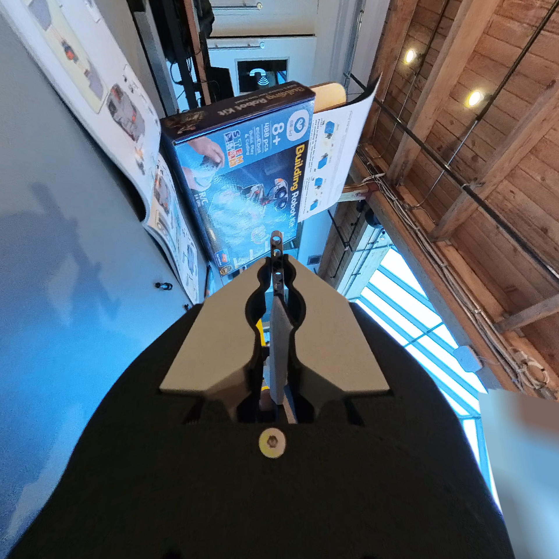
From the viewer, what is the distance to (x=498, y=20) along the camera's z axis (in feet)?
7.160

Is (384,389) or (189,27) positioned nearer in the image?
(384,389)

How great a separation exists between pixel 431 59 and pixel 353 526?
4.388 meters

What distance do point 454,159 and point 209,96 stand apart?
2.945 meters

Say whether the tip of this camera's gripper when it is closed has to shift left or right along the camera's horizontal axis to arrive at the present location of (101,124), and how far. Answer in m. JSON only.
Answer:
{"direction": "left", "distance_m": 0.112}

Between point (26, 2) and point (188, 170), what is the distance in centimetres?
20.3

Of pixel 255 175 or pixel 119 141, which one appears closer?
pixel 119 141

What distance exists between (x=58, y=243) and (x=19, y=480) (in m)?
0.089

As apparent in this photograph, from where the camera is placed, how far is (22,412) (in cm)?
7.9

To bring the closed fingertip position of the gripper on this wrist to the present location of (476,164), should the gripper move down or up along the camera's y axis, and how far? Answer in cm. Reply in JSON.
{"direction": "up", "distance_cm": 125.4}

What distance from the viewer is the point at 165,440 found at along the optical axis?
0.166 feet

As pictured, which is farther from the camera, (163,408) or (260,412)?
(260,412)

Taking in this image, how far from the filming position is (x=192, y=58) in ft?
4.380

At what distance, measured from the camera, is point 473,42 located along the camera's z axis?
2.375 meters

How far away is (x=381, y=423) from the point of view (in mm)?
57

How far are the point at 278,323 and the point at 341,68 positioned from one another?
5.132 metres

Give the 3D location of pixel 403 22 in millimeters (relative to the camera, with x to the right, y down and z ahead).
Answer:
(1637, -3375, 3084)

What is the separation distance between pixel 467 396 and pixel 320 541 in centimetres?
671.9

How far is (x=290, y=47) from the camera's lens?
11.397 feet

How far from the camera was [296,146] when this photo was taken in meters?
0.393

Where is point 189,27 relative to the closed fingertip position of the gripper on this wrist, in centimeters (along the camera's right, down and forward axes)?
(-43.4, -119.5, 97.4)

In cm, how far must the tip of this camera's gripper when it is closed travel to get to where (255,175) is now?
28.2

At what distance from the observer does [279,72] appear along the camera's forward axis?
3686 millimetres

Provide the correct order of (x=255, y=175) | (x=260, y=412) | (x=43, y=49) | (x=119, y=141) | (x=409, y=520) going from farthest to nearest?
1. (x=255, y=175)
2. (x=260, y=412)
3. (x=119, y=141)
4. (x=43, y=49)
5. (x=409, y=520)

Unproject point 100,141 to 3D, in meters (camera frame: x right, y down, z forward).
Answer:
(-0.111, -0.086, 0.145)

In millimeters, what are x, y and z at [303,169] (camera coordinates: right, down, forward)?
(46, -209, 445)

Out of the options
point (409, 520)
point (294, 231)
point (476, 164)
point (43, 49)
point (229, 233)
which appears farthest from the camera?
point (476, 164)
